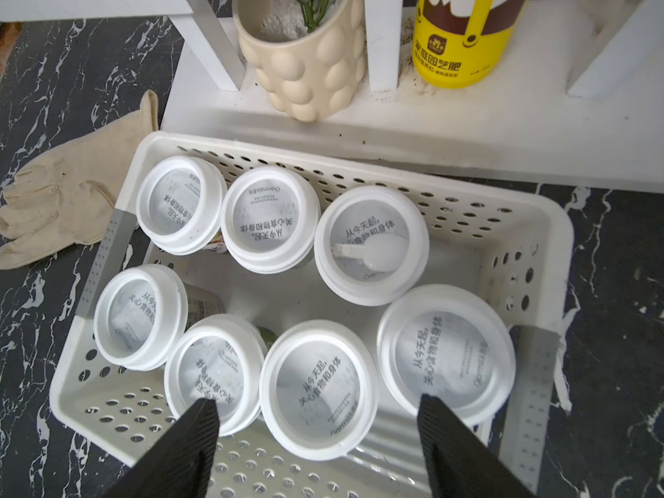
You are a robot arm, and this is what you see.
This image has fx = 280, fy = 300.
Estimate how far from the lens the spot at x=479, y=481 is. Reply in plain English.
About 6.3cm.
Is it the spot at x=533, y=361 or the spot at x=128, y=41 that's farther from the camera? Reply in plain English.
The spot at x=128, y=41, by depth.
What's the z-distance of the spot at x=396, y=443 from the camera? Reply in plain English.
Depth: 21.8cm.
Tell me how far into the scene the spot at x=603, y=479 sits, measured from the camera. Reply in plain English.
It's about 19.5cm away.
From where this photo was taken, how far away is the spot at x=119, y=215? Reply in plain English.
Roughly 20.7cm from the viewpoint.
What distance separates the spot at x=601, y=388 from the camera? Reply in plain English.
Depth: 20.4cm.
